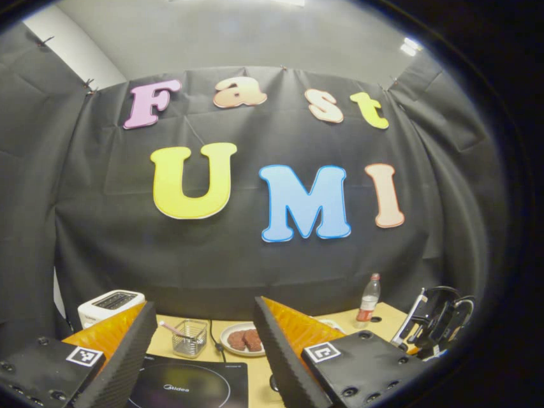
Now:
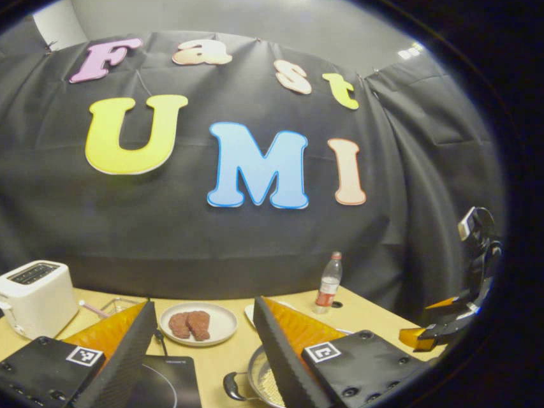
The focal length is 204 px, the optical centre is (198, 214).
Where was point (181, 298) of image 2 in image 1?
[241, 320]
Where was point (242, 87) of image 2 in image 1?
[281, 126]
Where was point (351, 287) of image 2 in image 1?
[391, 302]
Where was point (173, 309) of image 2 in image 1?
[232, 328]
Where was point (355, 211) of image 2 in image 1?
[394, 232]
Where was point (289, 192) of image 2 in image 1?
[333, 223]
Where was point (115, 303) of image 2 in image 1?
[185, 323]
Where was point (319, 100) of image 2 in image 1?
[352, 125]
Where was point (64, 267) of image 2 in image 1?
[141, 296]
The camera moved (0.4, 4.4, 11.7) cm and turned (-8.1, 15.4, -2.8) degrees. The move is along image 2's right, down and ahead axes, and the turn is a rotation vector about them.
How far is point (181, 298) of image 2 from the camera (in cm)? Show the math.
Same point in image 1: (241, 320)
Lens distortion: too large to triangulate
Depth ≈ 66.8 cm
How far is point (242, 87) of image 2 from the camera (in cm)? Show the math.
Same point in image 1: (281, 126)
Lens distortion: too large to triangulate
Depth ≈ 66.5 cm
